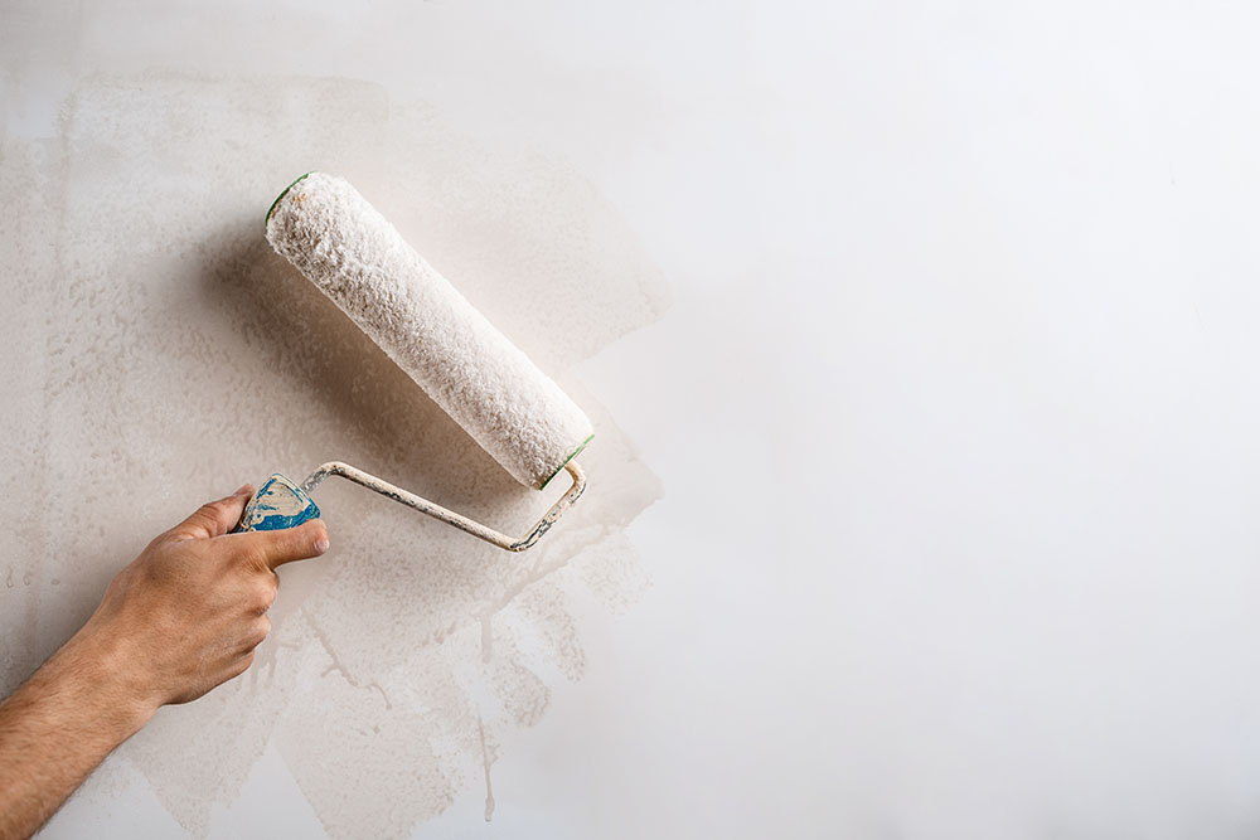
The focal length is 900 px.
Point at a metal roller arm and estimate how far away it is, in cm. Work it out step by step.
Position in the image: (451, 514)
Edges: (305, 481), (557, 516)
Apparent size = sqrt((557 - 305)**2 + (516 - 481)**2) = 254 px
True size ~ 16.2 cm
Depth = focal length * true size / apparent size = 900 * 16.2 / 254 = 57.4 cm
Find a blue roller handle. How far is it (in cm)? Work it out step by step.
Position in the image: (277, 506)
Edges: (236, 527), (310, 498)
Apparent size = sqrt((310 - 236)**2 + (527 - 498)**2) = 79 px
True size ~ 4.9 cm
Depth = focal length * true size / apparent size = 900 * 4.9 / 79 = 55.8 cm
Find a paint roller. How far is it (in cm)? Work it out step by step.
Position in the image: (423, 354)
Edges: (287, 188), (552, 524)
Apparent size = sqrt((552 - 287)**2 + (524 - 188)**2) = 428 px
True size ~ 25.9 cm
Depth = focal length * true size / apparent size = 900 * 25.9 / 428 = 54.5 cm
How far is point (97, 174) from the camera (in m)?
0.591
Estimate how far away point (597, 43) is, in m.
0.625
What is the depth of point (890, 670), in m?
0.639
